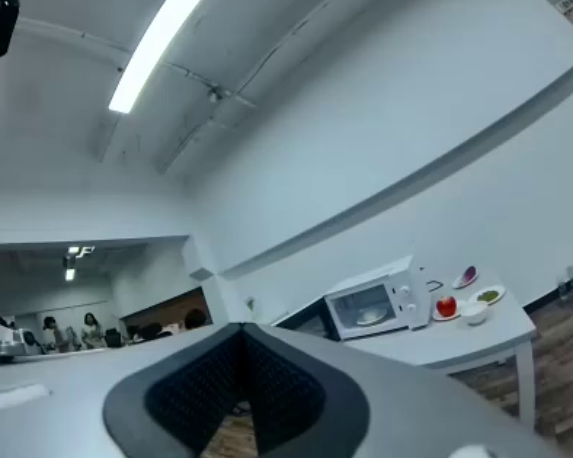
Q: What distance separates the spot at pixel (211, 297) from the camera in centimeters?
A: 291 centimetres, roughly.
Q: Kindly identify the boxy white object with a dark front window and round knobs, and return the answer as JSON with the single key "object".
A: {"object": "microwave"}
Q: When you look at this photo, can you tell me which of the two, the spot at pixel (309, 247) or the spot at pixel (201, 188), is positioned farther away from the camera that took it?
A: The spot at pixel (201, 188) is the farther one.
Q: How far is the microwave at pixel (371, 304) from where the picture was taken in centimeters?
A: 118 centimetres.
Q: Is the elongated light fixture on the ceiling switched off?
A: No, it is lit.
Q: Could you estimate how far the spot at pixel (389, 35) is from the camera in centimeters?
A: It's roughly 155 centimetres from the lens.
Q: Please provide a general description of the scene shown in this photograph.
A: The photograph shows a tilted, wide-angle view of a room with pale walls and a bright ceiling light, with a dark gripper in the foreground. A white table on the right holds a kitchen appliance and several dishes with colourful food-like items. Several people are visible in the background on the left.
